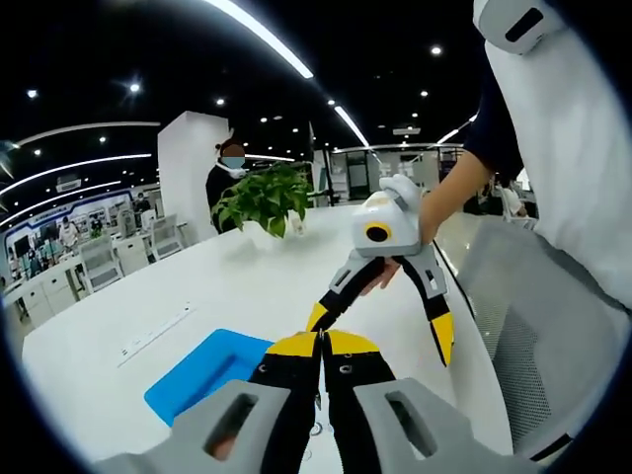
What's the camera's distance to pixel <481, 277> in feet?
~1.1 ft
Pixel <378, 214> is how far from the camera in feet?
~0.6 ft
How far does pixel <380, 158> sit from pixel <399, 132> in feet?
~3.2 ft
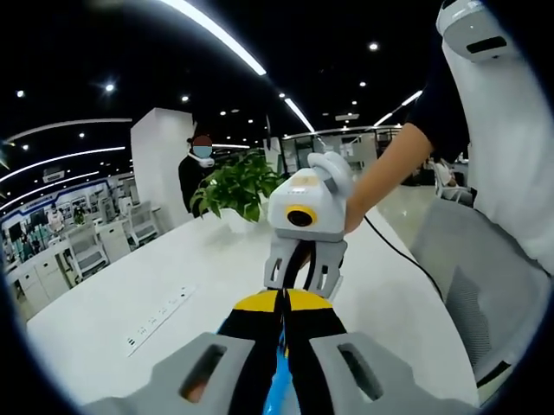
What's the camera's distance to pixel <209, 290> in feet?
~1.3 ft
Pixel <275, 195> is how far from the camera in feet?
~0.5 ft
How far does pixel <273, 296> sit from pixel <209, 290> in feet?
~1.3 ft
